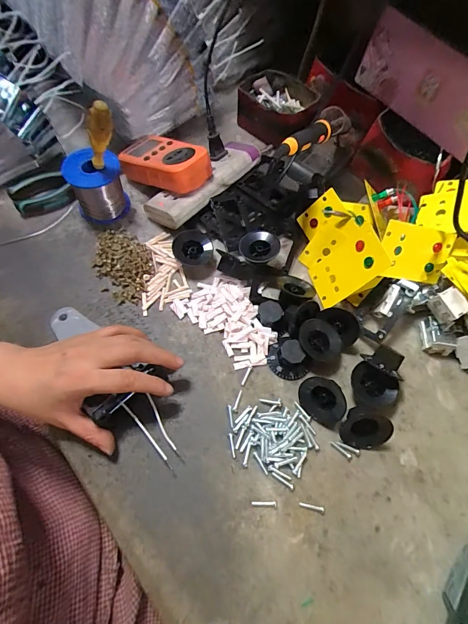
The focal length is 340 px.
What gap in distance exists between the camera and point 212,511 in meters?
0.303

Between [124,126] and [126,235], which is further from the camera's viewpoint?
[124,126]

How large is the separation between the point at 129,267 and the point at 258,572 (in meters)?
0.330

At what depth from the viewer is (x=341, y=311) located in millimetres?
362

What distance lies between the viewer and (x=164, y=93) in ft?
1.505

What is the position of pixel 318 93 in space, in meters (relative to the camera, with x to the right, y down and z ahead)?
(0.122, -0.317, 0.489)

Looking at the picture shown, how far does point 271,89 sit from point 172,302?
382 mm

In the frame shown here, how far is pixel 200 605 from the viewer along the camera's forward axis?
272 mm

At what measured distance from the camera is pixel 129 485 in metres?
0.308

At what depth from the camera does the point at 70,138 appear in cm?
49.9

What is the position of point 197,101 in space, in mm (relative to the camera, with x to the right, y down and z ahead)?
(-55, -312, 501)

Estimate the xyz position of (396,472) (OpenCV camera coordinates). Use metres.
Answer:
(0.159, 0.157, 0.330)

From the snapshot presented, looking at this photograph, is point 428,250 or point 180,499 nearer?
point 180,499

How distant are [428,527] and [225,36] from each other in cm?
66.2

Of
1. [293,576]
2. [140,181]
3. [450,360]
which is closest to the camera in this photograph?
[293,576]

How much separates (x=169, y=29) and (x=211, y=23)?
4.70 inches

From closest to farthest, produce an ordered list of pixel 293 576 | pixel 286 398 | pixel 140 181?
pixel 293 576, pixel 286 398, pixel 140 181

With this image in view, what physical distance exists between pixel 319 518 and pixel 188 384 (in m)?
0.176

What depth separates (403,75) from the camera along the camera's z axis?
0.415m

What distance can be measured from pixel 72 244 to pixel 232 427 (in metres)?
0.295

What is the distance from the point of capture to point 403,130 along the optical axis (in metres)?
0.527

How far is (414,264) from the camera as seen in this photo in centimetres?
37.7

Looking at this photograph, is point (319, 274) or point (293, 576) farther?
point (319, 274)
